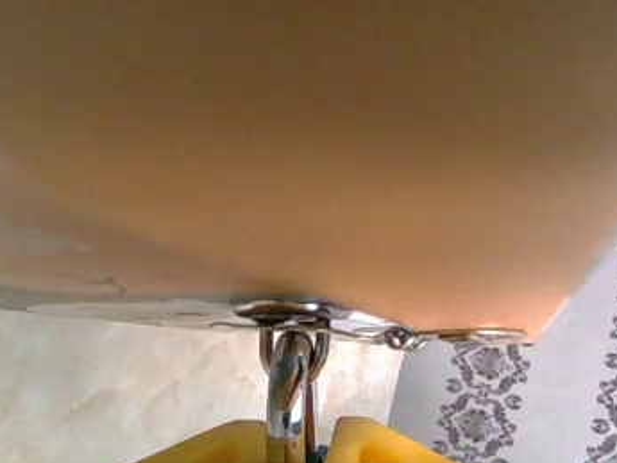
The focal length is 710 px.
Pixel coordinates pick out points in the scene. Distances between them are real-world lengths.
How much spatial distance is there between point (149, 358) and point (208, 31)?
172mm

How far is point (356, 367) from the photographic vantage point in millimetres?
465

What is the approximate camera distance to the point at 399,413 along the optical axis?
0.691 meters

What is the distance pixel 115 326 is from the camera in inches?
7.21

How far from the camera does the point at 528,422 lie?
66.0 cm

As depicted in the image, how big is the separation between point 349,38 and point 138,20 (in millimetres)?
13

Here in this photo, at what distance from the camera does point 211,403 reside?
254 millimetres

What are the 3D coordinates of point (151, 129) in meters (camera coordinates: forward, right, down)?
(0.050, -0.011, -0.007)

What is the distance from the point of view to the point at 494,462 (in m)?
0.664

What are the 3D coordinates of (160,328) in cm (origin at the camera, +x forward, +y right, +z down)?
(20.6, -4.4, 2.8)

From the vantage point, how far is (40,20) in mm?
41

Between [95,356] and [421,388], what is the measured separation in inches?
21.65

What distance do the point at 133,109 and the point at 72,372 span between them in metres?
0.137

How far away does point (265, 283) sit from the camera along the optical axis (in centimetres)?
7.2

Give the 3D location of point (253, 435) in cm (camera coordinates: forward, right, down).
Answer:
(8.5, -0.7, 2.4)

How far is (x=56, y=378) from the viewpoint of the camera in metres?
0.164
